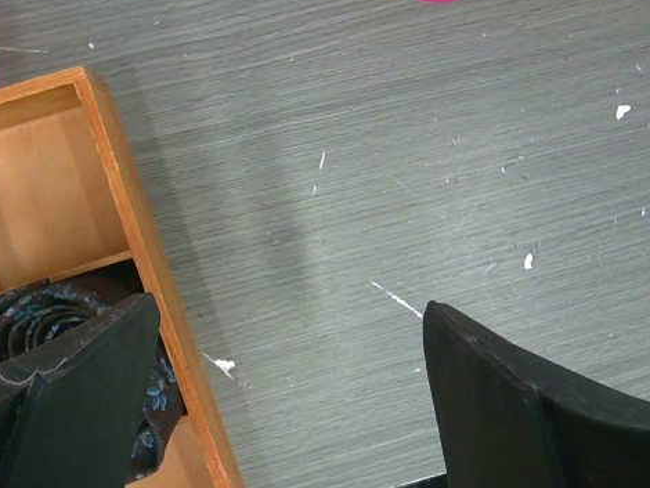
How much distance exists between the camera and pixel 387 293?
1.037 ft

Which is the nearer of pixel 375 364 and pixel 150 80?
pixel 150 80

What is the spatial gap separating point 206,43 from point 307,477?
0.833ft

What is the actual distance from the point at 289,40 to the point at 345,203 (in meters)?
0.095

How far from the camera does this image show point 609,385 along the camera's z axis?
13.50 inches

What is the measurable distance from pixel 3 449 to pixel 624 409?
0.278ft

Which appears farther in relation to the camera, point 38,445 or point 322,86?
point 322,86

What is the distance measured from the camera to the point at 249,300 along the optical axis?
304 mm

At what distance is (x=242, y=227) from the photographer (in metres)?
0.300

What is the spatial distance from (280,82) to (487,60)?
0.121 metres

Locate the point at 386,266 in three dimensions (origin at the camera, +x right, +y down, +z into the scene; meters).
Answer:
(0.035, 0.013, 0.315)

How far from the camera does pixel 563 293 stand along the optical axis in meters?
0.333

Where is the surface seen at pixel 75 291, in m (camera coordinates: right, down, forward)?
(-0.106, 0.020, 0.223)

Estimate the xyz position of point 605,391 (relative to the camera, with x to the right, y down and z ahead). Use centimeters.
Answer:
(4.4, 2.3, 8.7)

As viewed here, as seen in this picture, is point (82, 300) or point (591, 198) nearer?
point (82, 300)

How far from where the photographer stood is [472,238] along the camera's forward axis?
322mm

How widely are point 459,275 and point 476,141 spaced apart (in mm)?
79

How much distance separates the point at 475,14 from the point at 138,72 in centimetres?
19.1

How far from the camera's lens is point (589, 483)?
0.222ft

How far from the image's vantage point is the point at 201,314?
0.300 metres

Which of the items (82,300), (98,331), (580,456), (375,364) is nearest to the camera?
(580,456)

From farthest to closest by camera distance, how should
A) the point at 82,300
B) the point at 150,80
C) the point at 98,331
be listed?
1. the point at 150,80
2. the point at 82,300
3. the point at 98,331

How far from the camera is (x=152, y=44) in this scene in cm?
28.6
